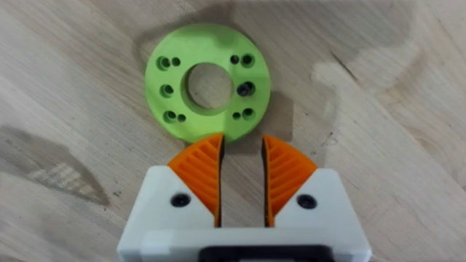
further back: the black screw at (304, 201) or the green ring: the green ring
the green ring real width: 87 mm
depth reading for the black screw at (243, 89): 184 mm
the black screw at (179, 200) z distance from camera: 112 mm
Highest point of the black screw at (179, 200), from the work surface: 112 mm
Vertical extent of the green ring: 23 mm
